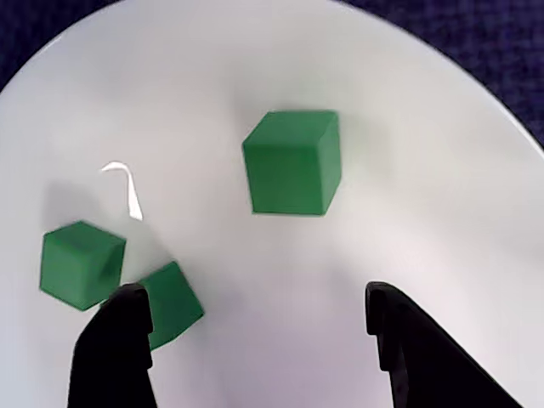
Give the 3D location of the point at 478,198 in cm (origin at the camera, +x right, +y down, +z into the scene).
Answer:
(5.1, -0.1, 12.9)

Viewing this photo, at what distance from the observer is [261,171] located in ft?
0.40

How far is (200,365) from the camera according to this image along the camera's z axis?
0.16 metres

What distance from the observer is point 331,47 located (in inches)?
4.69

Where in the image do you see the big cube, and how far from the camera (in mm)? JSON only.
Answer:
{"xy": [291, 161], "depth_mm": 117}

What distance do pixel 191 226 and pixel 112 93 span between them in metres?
0.05

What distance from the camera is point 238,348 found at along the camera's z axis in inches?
6.29

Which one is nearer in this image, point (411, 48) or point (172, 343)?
point (411, 48)

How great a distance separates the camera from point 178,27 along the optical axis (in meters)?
0.12

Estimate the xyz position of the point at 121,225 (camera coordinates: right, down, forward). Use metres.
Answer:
(-0.066, 0.009, 0.156)

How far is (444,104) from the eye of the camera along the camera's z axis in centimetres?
12.0

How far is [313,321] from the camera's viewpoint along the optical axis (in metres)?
0.15

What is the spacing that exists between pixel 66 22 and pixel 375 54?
4.49 inches

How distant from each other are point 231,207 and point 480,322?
9.0 cm

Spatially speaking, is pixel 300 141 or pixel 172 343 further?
pixel 172 343

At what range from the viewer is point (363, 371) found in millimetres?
151

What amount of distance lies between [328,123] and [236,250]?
5.6 cm
